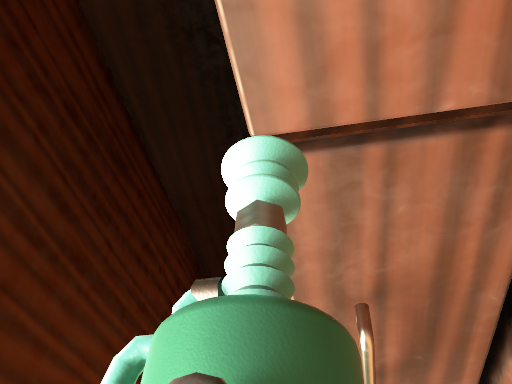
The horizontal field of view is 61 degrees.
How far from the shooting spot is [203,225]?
1.485 meters

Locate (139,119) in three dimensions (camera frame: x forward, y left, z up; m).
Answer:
(1.202, 0.322, 0.200)

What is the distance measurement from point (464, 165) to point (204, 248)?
1281 millimetres

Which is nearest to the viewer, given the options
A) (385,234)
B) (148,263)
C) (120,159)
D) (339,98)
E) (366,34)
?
(366,34)

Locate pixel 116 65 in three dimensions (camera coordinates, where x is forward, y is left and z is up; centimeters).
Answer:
(109.4, 35.1, 31.8)

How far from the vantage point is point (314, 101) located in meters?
0.335

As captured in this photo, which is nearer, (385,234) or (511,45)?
(511,45)

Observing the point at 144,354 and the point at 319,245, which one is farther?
the point at 319,245

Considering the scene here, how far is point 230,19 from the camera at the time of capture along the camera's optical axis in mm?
295

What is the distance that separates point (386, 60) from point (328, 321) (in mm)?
275

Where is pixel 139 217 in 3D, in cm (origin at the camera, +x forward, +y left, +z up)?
(118.7, 31.8, -7.0)

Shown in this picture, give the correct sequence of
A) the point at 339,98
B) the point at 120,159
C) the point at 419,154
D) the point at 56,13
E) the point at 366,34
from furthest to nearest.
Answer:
the point at 120,159, the point at 56,13, the point at 419,154, the point at 339,98, the point at 366,34

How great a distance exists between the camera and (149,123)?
1.209 metres

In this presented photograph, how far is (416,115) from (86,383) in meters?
0.820

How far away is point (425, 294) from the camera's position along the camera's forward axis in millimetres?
486

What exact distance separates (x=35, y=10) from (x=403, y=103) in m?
0.796

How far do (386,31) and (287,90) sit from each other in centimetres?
8.0

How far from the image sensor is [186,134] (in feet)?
4.031

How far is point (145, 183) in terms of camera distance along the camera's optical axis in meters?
1.250

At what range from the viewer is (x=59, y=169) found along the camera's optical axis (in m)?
0.860

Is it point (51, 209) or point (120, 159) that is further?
point (120, 159)

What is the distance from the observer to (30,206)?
0.766 meters

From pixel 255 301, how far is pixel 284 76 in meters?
0.272
